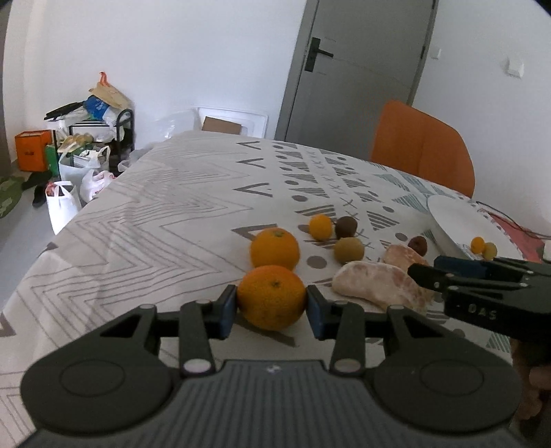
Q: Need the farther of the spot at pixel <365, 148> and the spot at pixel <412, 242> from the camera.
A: The spot at pixel <365, 148>
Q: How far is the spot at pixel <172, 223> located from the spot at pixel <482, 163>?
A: 133.4 cm
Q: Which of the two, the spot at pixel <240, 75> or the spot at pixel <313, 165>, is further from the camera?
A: The spot at pixel <240, 75>
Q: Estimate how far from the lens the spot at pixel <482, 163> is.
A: 89.8 cm
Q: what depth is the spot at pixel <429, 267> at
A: 18.6 cm
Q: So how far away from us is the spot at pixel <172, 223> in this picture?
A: 21.8 cm
